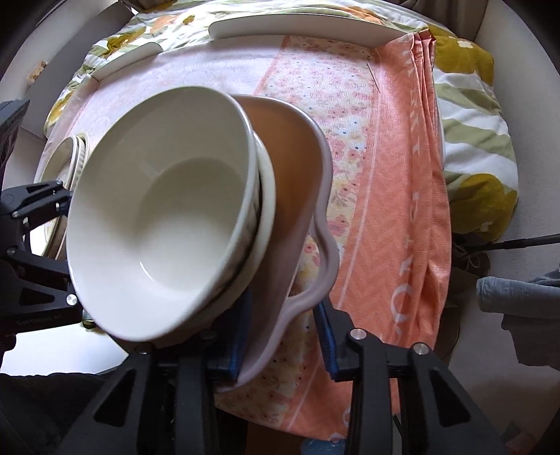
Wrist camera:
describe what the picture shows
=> A wrist or gripper camera view of nested bowls tipped on their side over a table with an orange and floral cloth, with black gripper parts at the edges.
Determine whether the bowls near [161, 217] is positioned at a distance of less than 17 centimeters from the camera.
=> yes
Can you tell me which is farther away, the orange patterned cloth near [396, 175] or the point at [160, 144]?
=> the orange patterned cloth near [396, 175]
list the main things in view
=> bowls, patterned cloths, black gripper parts
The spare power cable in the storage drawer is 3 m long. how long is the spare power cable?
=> 3 m
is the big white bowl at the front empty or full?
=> The big white bowl at the front is empty.
